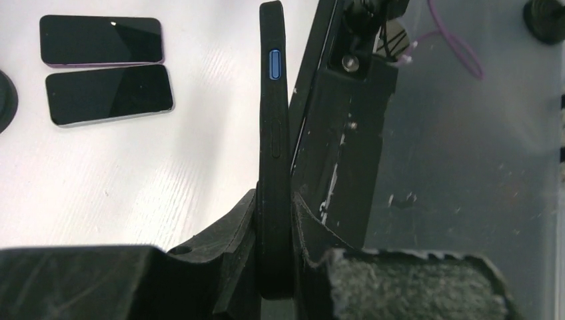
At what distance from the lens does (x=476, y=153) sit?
1.676 ft

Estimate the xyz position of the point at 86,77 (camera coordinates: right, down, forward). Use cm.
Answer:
(-26.1, -11.2, 37.4)

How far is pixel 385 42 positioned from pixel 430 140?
0.19 metres

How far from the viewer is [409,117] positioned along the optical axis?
1.606 ft

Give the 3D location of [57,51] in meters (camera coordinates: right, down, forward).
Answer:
(-0.298, -0.146, 0.372)

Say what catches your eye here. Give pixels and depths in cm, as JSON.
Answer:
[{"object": "phone", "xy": [274, 127], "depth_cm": 11.9}]

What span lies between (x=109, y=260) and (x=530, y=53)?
2.649ft

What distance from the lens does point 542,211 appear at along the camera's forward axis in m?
0.52

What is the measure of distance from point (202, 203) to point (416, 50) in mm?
455

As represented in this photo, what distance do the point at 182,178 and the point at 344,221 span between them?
0.24 meters

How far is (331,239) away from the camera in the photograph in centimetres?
8.3

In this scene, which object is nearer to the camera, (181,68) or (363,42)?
(181,68)

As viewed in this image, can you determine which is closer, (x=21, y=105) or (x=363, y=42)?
(x=21, y=105)

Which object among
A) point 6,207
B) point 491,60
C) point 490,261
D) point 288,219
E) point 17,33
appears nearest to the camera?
point 288,219

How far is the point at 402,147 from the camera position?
1.558 feet

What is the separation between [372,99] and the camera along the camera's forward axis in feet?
1.56

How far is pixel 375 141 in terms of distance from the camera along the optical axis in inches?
18.25

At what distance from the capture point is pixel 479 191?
497mm
